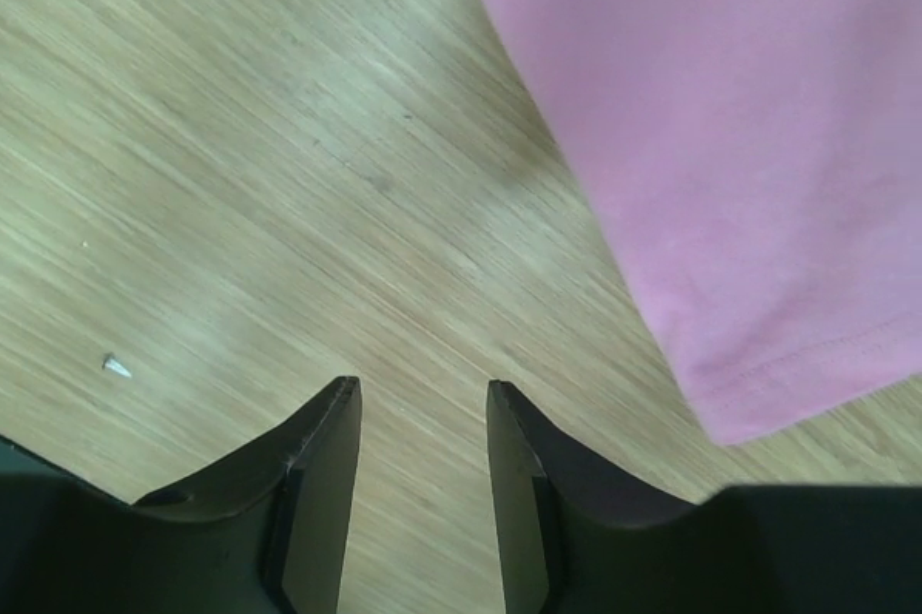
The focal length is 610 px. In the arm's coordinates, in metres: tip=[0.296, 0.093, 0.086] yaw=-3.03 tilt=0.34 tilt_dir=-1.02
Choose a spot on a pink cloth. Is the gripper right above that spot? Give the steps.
Pink cloth: pixel (728, 91)
Where the gripper would land: (455, 251)
Gap right in the picture ~ 0.077 m
Gap up in the picture ~ 0.058 m
Picture right, in the arm's axes = (cos(yaw), sin(yaw)) = (cos(-3.03), sin(-3.03)) = (-0.994, -0.111)
Picture up, in the arm's axes = (-sin(yaw), cos(yaw)) = (0.111, -0.994)
Move = gap right * picture right + gap up * picture up = 0.077 * (-0.994, -0.111) + 0.058 * (0.111, -0.994) = (-0.070, -0.066) m
Target = tip + move = (0.296, 0.093) + (-0.070, -0.066) = (0.226, 0.027) m
Length of the move = sqrt((-0.070)**2 + (-0.066)**2) = 0.096 m
Lined up (within 0.02 m)? 0.096 >= 0.02, so no
